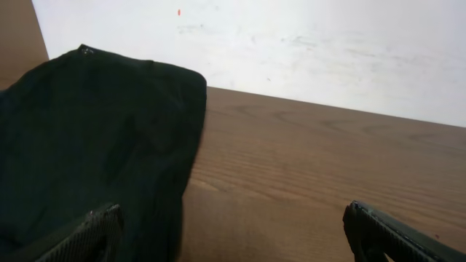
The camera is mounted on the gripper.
<question>What side-to-side motion aligns the claw with the dark shorts at pixel (x=95, y=138), in cm? Tell me briefly.</question>
<answer>Looks like 16.1 cm left.</answer>
<question>How far is the dark shorts at pixel (x=95, y=138) beyond where the jaws currently end, along the gripper axis, in cm? Tell me briefly.</question>
<answer>Approx. 16.9 cm.</answer>
